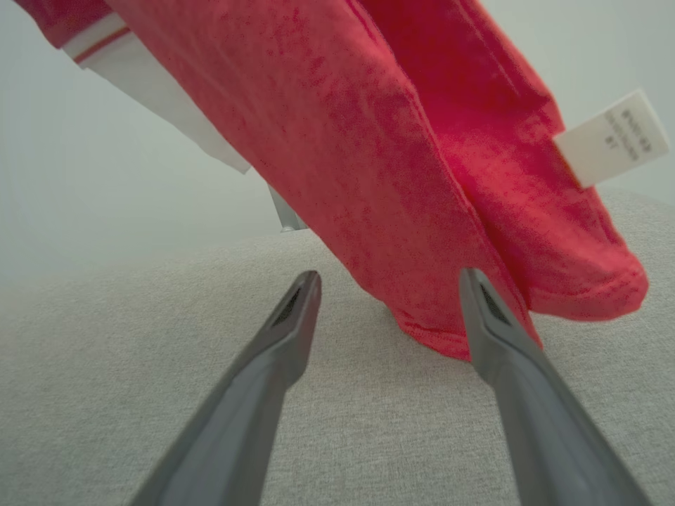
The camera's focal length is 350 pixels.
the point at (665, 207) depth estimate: 36.3 cm.
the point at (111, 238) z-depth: 88.3 cm.
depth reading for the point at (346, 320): 29.0 cm.
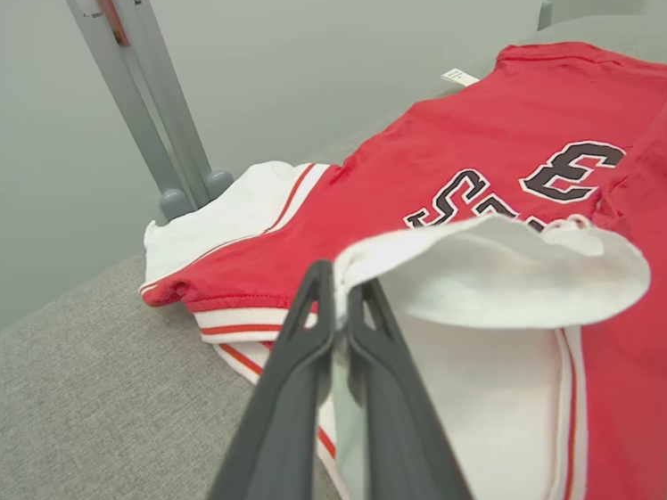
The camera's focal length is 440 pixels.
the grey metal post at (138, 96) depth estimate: 54.1 cm.
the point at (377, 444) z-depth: 6.5 cm.
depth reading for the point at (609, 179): 25.7 cm.
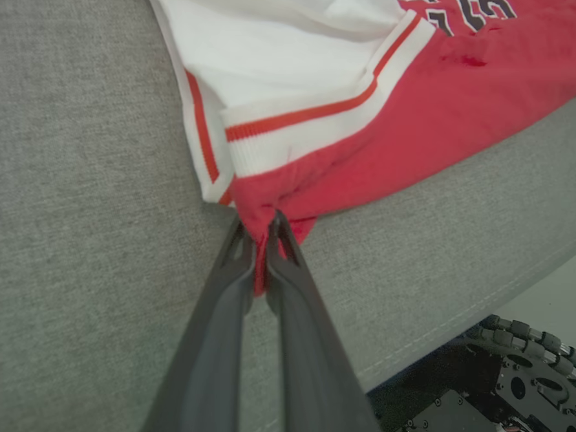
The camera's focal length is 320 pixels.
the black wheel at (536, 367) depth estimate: 43.5 cm.
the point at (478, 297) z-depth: 18.3 cm.
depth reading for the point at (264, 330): 12.4 cm.
